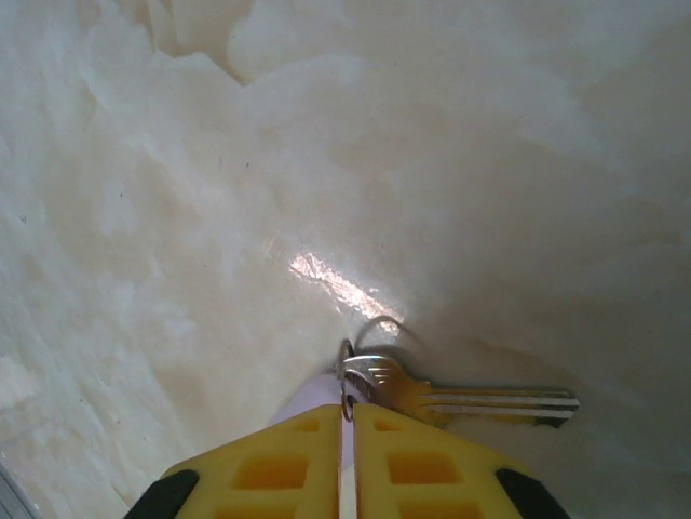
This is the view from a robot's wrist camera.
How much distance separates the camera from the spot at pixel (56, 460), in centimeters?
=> I'd say 21.2cm.
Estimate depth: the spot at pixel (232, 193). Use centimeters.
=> It's about 11.3cm away.
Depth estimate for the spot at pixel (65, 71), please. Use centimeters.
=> The camera is 14.1cm from the spot at pixel (65, 71).
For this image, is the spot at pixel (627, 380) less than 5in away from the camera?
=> Yep.
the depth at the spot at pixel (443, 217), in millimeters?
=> I'd say 85mm.
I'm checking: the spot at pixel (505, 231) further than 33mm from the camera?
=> Yep.
